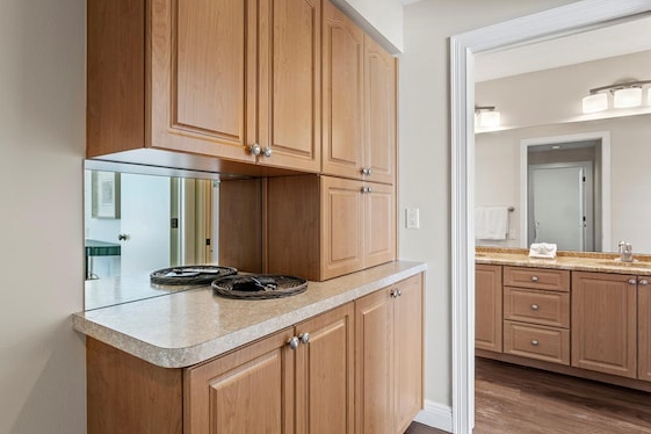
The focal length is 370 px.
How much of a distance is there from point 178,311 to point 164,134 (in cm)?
53

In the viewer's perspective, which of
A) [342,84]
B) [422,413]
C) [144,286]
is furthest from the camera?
[422,413]

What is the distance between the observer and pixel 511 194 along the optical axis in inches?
136

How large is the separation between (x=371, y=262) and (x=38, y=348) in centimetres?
141

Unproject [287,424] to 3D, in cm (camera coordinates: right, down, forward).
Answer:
(-12, 62, 113)

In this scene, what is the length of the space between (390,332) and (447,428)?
82 centimetres

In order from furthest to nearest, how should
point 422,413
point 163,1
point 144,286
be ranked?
1. point 422,413
2. point 144,286
3. point 163,1

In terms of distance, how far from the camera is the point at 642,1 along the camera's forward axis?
1584 mm

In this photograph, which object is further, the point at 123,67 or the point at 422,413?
the point at 422,413

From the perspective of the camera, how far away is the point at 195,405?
2.77ft

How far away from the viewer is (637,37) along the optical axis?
2618 mm

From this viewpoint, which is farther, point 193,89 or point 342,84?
point 342,84

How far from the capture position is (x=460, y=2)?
2058 millimetres

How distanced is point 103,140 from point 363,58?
4.31 feet

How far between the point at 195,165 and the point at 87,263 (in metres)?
0.47

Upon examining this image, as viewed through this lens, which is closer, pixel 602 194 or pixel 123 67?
pixel 123 67

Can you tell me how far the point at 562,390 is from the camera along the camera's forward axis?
2.60 meters

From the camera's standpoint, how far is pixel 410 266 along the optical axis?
203cm

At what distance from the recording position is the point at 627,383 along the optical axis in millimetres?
2617

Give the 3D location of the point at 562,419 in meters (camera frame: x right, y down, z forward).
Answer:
(1.41, 1.21, 2.23)

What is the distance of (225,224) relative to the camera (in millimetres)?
1707

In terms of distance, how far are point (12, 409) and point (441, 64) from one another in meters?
2.35

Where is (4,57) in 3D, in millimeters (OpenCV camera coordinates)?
(-867, -431, 984)
